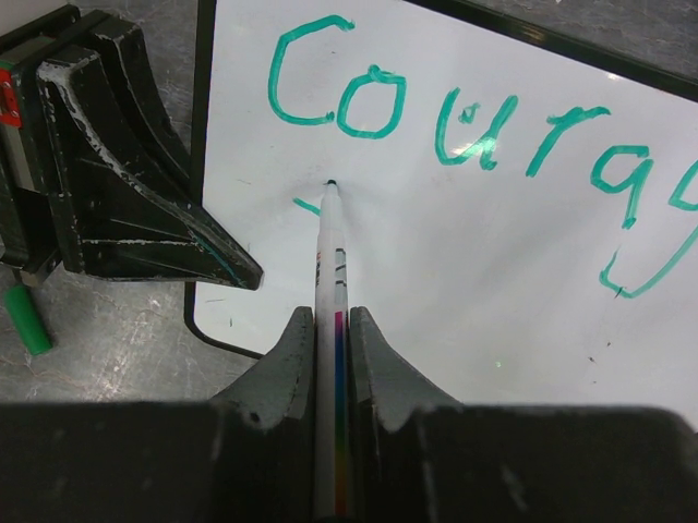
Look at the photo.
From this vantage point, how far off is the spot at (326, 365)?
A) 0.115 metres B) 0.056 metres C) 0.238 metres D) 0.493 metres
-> A
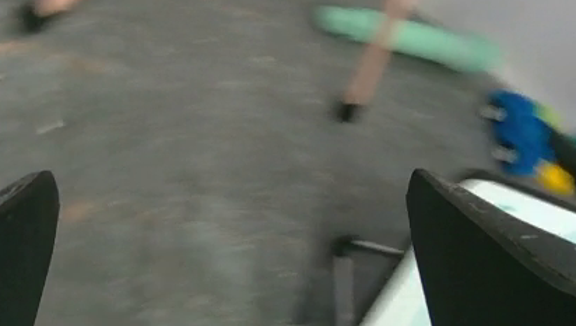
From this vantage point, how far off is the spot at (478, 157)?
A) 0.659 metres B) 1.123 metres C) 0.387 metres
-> A
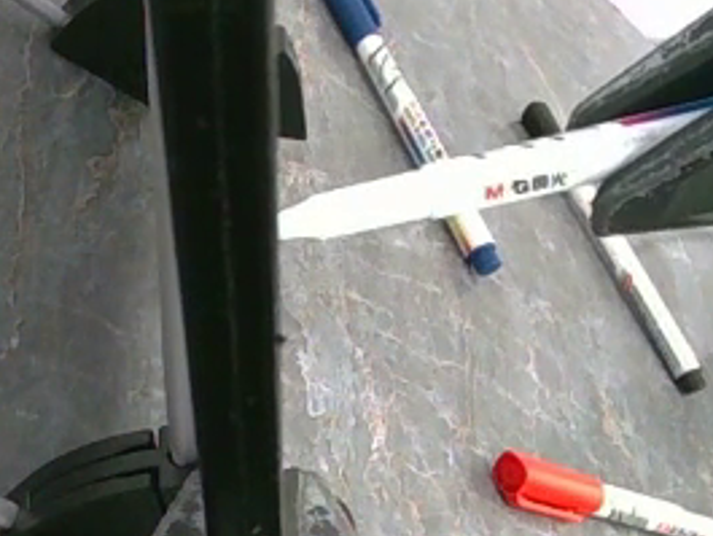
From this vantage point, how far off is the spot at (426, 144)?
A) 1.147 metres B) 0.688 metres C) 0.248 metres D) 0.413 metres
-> D
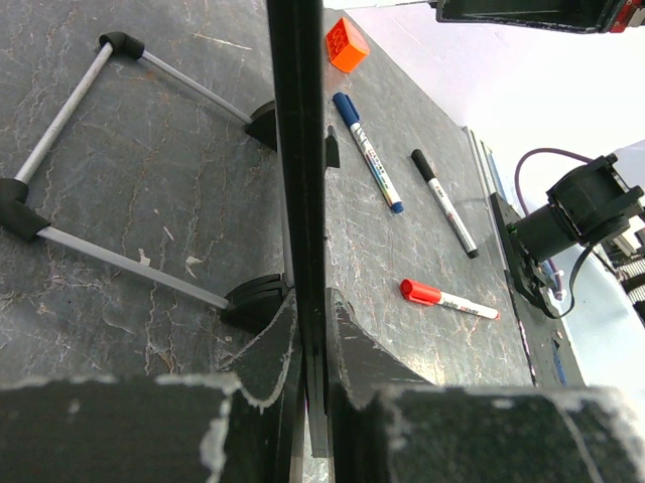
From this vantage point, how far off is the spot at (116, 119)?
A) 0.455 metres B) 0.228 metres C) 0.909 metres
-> B
